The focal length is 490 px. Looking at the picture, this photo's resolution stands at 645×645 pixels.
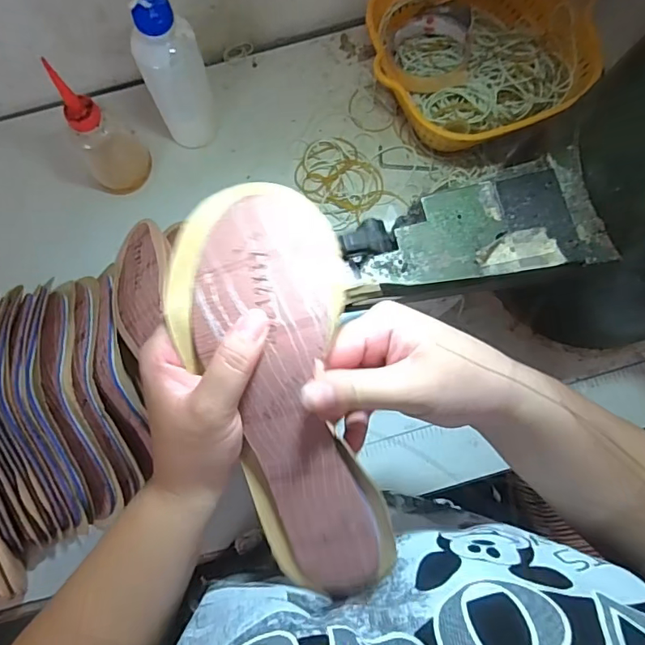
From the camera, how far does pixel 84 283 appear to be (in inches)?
19.76

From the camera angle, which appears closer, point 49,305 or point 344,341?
point 344,341

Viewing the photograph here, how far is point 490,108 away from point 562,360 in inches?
10.46

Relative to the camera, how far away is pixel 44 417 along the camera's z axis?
45.3 centimetres

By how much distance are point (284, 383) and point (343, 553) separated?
111mm

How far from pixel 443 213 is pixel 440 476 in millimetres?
273

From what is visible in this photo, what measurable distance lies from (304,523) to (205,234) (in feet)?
0.601

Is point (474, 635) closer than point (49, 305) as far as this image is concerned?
Yes

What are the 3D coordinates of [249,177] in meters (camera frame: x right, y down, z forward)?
(-0.083, -0.162, 0.548)

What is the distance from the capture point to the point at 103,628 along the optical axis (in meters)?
0.281

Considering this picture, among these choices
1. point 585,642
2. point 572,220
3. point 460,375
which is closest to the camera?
point 585,642

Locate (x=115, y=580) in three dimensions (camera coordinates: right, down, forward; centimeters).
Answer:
(-12.4, 15.4, 28.9)

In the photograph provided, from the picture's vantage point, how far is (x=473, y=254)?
0.349 m

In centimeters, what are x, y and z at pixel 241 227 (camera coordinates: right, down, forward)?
(-4.9, -5.6, 28.8)

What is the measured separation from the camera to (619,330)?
0.469 m

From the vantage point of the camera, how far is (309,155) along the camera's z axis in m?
0.543

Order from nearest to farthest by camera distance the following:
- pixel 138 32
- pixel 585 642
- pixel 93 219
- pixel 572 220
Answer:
pixel 585 642
pixel 572 220
pixel 138 32
pixel 93 219

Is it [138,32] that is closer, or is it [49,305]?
[138,32]

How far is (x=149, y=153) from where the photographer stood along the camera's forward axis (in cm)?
53.1

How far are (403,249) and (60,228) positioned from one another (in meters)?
0.395

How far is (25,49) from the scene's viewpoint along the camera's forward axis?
474mm

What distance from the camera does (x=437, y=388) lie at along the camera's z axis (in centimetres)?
26.4

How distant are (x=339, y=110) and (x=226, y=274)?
0.356 metres
